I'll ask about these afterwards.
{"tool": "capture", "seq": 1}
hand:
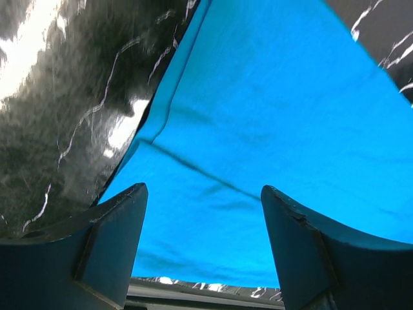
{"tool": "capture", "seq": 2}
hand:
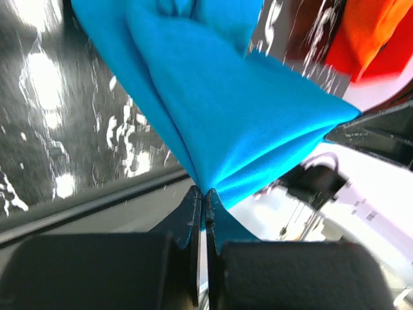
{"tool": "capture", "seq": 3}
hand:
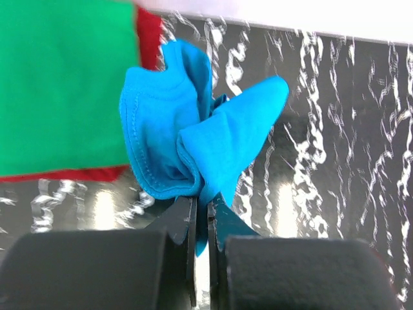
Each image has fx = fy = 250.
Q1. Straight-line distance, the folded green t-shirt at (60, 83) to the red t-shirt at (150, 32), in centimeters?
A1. ~14.5 centimeters

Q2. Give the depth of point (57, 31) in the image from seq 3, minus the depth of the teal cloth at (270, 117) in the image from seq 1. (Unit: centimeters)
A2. 5.8 centimeters

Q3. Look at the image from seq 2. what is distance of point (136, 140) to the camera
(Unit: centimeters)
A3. ~29.5 centimeters

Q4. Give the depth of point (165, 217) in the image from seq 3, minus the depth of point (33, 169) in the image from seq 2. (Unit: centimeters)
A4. -14.1 centimeters

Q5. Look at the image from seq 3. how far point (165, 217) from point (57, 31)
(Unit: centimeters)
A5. ~28.8 centimeters

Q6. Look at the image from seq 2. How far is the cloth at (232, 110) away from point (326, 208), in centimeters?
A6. ~39.3 centimeters

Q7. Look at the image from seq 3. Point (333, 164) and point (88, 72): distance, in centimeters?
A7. ~39.2 centimeters

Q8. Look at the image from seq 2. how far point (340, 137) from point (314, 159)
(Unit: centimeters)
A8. ~28.5 centimeters

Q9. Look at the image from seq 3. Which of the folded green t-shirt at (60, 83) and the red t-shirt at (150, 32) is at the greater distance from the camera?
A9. the red t-shirt

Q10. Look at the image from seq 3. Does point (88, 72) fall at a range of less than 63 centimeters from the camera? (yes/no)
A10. yes

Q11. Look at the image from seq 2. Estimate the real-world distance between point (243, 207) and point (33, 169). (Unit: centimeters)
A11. ~46.7 centimeters

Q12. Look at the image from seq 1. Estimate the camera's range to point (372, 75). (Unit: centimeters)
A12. ~22.4 centimeters

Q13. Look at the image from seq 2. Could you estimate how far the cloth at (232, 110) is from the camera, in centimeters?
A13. ~15.4 centimeters

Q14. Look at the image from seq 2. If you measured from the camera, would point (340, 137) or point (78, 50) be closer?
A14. point (78, 50)

